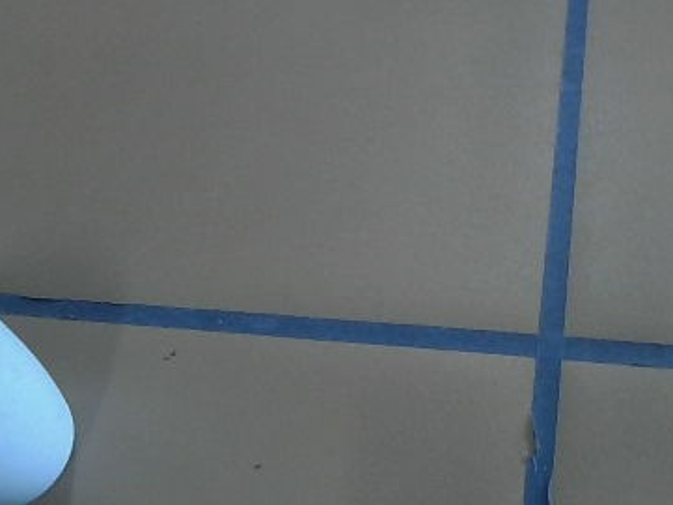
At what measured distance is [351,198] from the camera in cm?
39.5

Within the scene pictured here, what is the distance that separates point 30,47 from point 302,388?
26.2 centimetres

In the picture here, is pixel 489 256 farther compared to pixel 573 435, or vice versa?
pixel 489 256

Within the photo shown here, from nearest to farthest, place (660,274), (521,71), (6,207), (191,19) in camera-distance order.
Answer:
1. (660,274)
2. (521,71)
3. (6,207)
4. (191,19)

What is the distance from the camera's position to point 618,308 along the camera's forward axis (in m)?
0.342

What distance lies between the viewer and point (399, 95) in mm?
417

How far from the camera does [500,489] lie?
0.319m

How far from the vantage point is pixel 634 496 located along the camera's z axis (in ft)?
1.008

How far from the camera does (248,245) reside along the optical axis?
394mm

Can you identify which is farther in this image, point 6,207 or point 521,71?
point 6,207

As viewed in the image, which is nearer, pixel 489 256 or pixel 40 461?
pixel 40 461

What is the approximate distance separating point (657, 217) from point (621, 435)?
3.82 inches

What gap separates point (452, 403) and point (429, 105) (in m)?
0.149

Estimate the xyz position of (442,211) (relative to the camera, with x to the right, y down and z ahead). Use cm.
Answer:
(4.7, -1.8, 38.1)

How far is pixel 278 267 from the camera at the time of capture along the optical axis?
1.265ft

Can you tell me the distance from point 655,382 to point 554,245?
0.072 metres

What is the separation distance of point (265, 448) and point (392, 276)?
8.9cm

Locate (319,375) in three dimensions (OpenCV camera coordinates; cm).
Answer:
(-0.7, 5.1, 35.7)

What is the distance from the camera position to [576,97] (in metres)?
0.394

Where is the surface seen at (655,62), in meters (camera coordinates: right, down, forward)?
(0.149, -0.089, 0.394)

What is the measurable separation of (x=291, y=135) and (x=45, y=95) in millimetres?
141

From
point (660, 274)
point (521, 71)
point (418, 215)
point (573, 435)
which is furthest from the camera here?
point (521, 71)

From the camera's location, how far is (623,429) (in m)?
0.319
